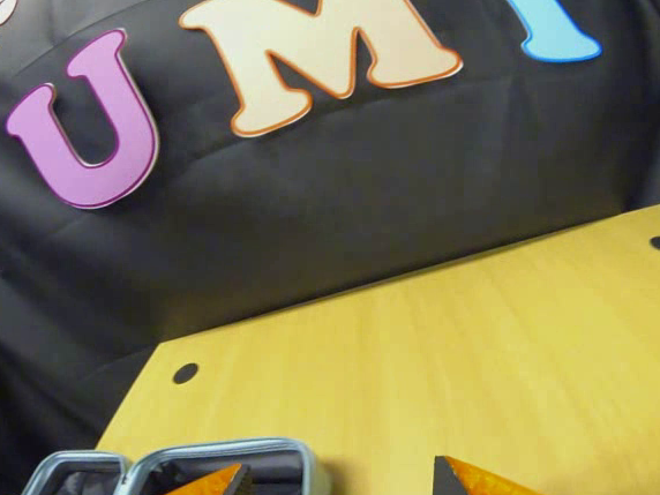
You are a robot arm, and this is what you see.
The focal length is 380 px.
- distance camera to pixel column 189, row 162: 53.0 cm
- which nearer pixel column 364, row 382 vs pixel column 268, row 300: pixel column 364, row 382
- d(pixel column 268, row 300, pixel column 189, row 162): 31.1 cm
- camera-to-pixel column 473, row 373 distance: 39.0 cm
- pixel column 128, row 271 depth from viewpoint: 60.3 cm
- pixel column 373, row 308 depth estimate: 59.8 cm
